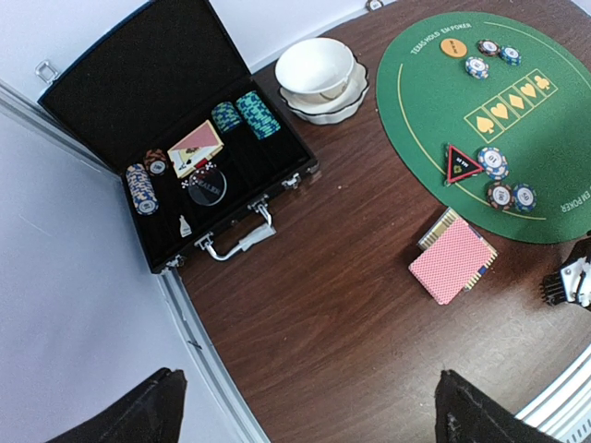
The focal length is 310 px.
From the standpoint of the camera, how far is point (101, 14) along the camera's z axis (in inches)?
12.05

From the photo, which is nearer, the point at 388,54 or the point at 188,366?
the point at 188,366

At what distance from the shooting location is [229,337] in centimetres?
41.5

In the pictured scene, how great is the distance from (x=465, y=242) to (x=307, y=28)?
0.497m

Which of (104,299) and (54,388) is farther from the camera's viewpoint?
(104,299)

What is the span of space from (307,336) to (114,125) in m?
0.445

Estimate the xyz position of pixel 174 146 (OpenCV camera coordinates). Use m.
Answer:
(-0.220, -0.145, 0.488)

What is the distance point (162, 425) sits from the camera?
0.080 m

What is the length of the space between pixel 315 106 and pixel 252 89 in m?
0.123

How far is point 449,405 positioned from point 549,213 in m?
0.425

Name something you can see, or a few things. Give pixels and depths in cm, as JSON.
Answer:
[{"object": "round orange marker button", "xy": [453, 46], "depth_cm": 45.2}, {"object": "red-triangle marker button", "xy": [461, 163], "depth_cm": 39.3}, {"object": "stacked white bowls", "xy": [319, 69], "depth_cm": 43.3}, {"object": "open black case", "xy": [120, 83], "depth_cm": 38.4}]

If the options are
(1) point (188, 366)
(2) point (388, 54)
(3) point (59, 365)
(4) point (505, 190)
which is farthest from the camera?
(2) point (388, 54)

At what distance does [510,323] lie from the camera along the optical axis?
0.339 meters

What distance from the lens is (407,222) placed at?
403mm

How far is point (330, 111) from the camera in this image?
1.405 feet

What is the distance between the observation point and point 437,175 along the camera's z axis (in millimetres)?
407

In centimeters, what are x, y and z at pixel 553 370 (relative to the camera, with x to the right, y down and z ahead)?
(34.7, 19.3, 30.5)

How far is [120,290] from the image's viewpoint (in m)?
0.391
